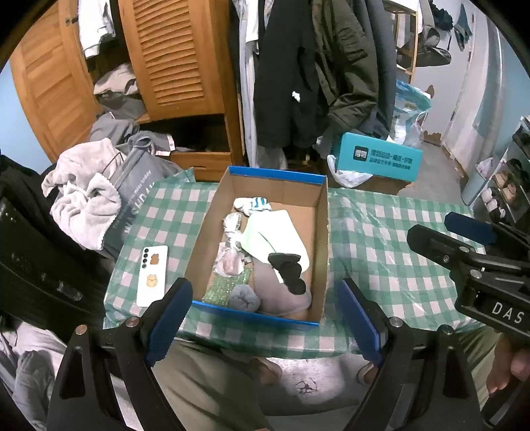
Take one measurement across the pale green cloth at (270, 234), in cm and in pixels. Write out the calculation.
Physical size ≈ 13.6 cm
Edge pixels: (247, 223), (307, 253)
Size in pixels = √((307 − 247)² + (253 − 223)²) = 67 px
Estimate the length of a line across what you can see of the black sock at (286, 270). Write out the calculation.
Physical size ≈ 7.5 cm
Edge pixels: (282, 253), (291, 292)
Size in pixels = √((291 − 282)² + (292 − 253)²) = 40 px
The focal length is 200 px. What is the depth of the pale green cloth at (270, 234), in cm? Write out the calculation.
Depth = focal length × physical size / size in pixels = 200 × 13.6 / 67 = 40.6 cm
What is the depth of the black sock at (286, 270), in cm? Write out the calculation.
Depth = focal length × physical size / size in pixels = 200 × 7.5 / 40 = 37.5 cm
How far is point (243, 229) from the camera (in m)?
0.483
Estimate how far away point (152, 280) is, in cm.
40.9
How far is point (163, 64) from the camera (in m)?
0.537
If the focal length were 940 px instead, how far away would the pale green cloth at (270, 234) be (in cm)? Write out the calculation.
Depth = focal length × physical size / size in pixels = 940 × 13.6 / 67 = 190.8 cm
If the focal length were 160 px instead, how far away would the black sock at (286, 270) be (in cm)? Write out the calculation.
Depth = focal length × physical size / size in pixels = 160 × 7.5 / 40 = 30.0 cm
